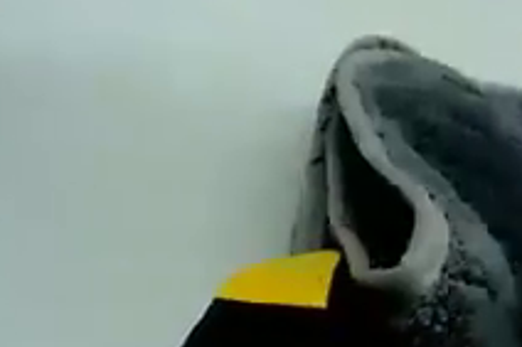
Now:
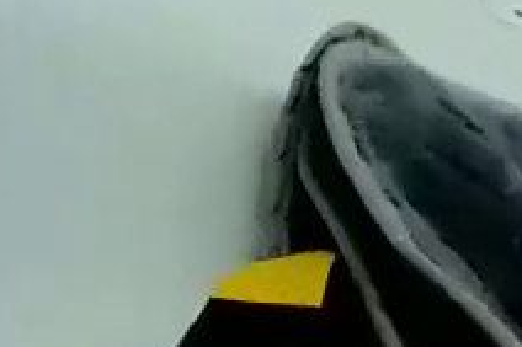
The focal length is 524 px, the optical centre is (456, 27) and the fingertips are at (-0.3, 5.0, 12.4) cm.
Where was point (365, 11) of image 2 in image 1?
[390, 30]
